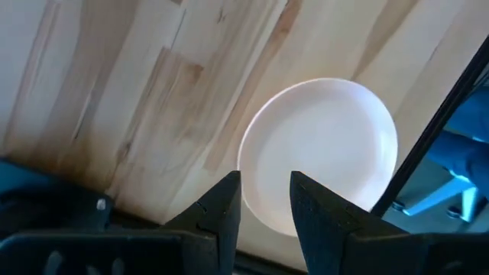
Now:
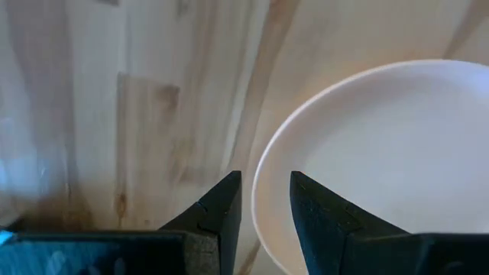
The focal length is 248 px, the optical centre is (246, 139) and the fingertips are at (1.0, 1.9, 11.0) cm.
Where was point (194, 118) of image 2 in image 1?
[208, 90]
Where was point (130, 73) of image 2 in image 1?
[171, 49]
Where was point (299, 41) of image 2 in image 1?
[283, 57]
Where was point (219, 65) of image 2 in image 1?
[234, 58]
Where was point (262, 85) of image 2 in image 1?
[257, 78]
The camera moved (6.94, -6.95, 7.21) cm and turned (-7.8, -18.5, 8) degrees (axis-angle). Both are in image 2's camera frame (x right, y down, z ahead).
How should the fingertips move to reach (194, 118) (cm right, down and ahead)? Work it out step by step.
Match in image 1: (208, 90)
Lens distortion: small
Corrected for the turn = (208, 90) rotated by (7.8, 18.5, -8) degrees = (280, 54)
Parallax in x = 280 - 194 = 86 px
Pixels from centre = 280 - 246 = 34 px
Depth = (focal length * move right - pixels from centre * move ahead) / parallax = (248 * 6.94 - 34 * 7.21) / 86 = (1721.12 - 245.14) / 86 = 1475.98 / 86 = 17.2 cm
Right of the camera = (x - centre x) * depth / focal length = (194 - 246) * 17.2 / 248 = -3.6 cm
Down from the camera = (y - centre y) * depth / focal length = (118 - 139) * 17.2 / 248 = -1.5 cm
Offset = (right, down, depth) - fingertips = (-3.6, -1.5, 17.2) - (1.0, 1.9, 11.0) = (-4.6, -3.4, 6.2) cm
Is that point where the fingertips would close? no
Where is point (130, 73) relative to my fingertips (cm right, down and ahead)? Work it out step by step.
Match in image 1: (171, 49)
Lens distortion: small
Corrected for the turn = (171, 49) rotated by (7.8, 18.5, -8) degrees = (237, 20)
Parallax in x = 237 - 130 = 107 px
Pixels from centre = 237 - 246 = -9 px
Depth = (focal length * move right - pixels from centre * move ahead) / parallax = (248 * 6.94 - (-9) * 7.21) / 107 = (1721.12 - (-64.89)) / 107 = 1786.01 / 107 = 16.7 cm
Right of the camera = (x - centre x) * depth / focal length = (130 - 246) * 16.7 / 248 = -7.8 cm
Down from the camera = (y - centre y) * depth / focal length = (73 - 139) * 16.7 / 248 = -4.4 cm
Offset = (right, down, depth) - fingertips = (-7.8, -4.4, 16.7) - (1.0, 1.9, 11.0) = (-8.8, -6.3, 5.7) cm
Is that point where the fingertips would close? no
